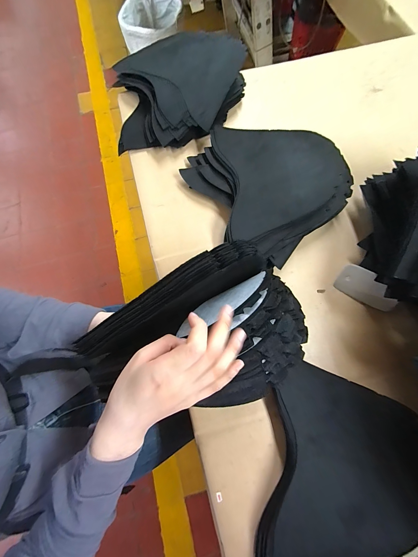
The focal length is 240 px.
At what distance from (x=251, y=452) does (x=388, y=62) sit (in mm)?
913

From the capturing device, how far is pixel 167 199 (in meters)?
0.496

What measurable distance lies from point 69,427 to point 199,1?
1343mm

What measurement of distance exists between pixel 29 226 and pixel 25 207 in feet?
0.383

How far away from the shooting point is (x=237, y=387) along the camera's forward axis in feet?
0.831

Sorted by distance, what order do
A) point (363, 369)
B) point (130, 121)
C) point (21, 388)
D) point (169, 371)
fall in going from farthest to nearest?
point (130, 121), point (363, 369), point (21, 388), point (169, 371)

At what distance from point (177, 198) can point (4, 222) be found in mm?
1359

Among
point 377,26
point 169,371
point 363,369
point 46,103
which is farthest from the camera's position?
point 46,103

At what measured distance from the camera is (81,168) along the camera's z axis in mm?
1439

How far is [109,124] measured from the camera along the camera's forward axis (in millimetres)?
1525

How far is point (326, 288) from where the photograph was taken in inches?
16.92

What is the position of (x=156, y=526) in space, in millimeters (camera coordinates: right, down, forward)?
(-207, 982, 936)

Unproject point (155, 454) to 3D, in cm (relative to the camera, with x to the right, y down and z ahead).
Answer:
(-11.0, 36.0, 48.3)

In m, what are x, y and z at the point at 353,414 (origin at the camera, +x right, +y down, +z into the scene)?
(0.206, 0.195, 0.337)

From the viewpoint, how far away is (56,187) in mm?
1398

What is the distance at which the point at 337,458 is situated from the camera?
1.061ft

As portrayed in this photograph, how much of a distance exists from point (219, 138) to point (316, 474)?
57.7 cm

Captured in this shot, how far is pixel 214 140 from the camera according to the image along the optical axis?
0.474m

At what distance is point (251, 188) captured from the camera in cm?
43.8

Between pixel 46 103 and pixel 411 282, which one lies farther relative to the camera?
pixel 46 103

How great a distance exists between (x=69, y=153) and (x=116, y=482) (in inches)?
68.42

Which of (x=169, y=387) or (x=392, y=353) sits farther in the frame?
(x=392, y=353)

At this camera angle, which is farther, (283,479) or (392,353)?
(392,353)
